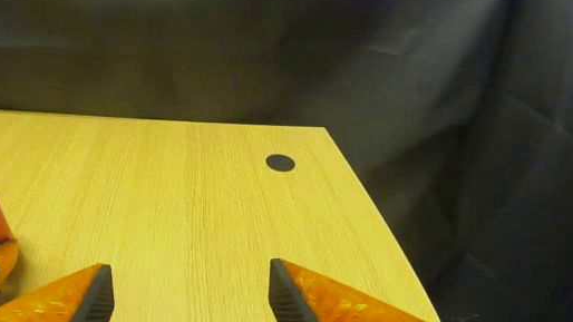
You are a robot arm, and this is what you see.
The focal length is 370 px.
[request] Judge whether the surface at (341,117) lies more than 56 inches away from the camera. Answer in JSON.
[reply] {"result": false}
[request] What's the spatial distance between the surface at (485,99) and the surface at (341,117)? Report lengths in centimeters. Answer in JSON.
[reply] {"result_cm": 37.8}
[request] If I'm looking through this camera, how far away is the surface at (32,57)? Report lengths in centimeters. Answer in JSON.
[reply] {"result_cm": 51.6}
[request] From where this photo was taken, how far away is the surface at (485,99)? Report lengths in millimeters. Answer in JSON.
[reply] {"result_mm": 771}
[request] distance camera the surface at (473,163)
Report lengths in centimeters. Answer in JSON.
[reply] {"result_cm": 82.0}
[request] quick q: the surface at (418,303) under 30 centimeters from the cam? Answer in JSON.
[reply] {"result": false}
